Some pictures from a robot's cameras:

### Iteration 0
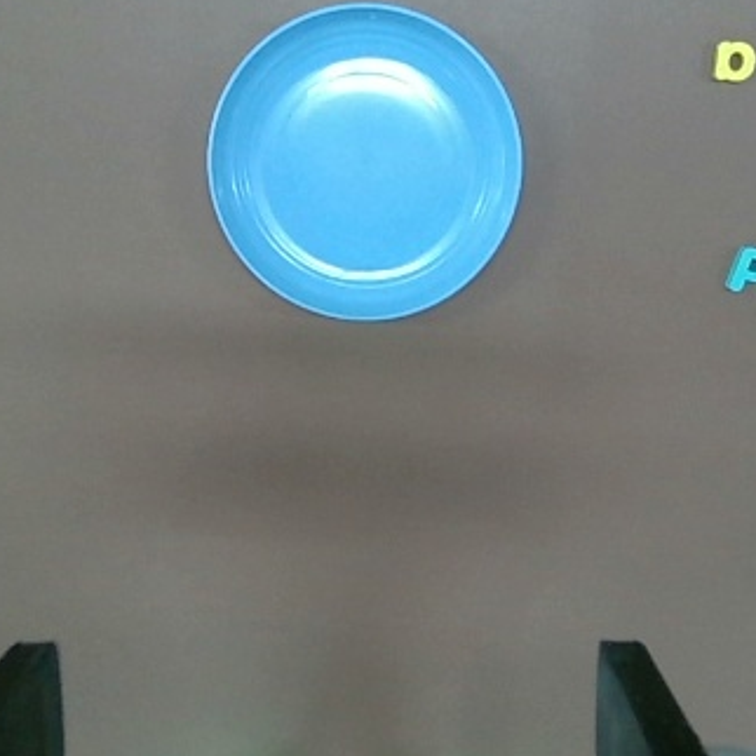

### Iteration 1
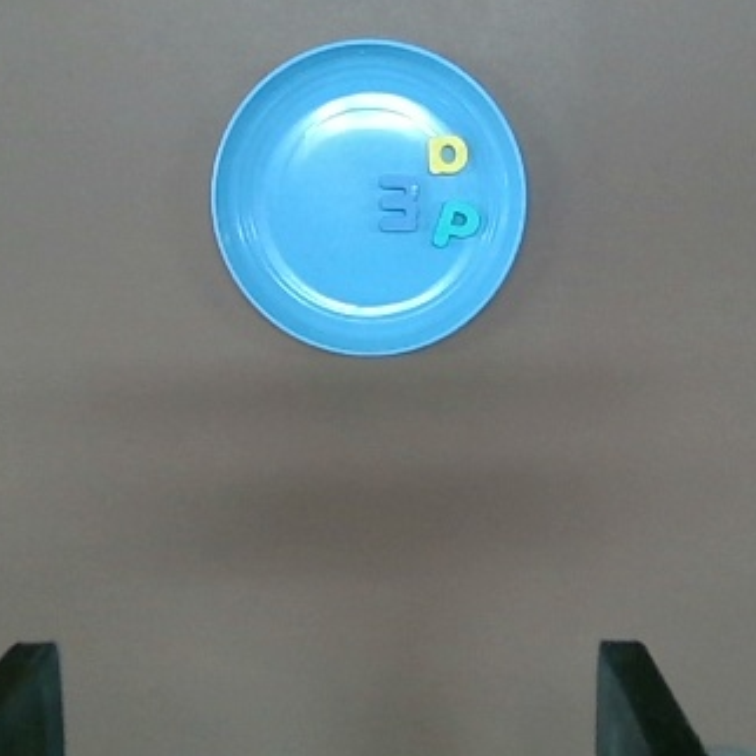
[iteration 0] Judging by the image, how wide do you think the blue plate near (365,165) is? Roughly 19.7 cm.
